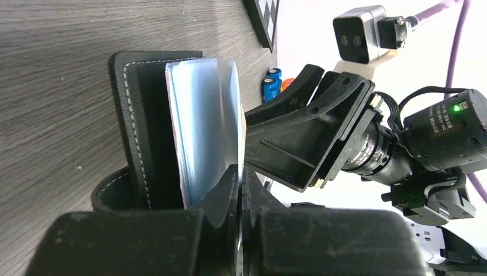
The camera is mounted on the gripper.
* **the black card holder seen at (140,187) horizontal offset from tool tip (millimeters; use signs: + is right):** -41
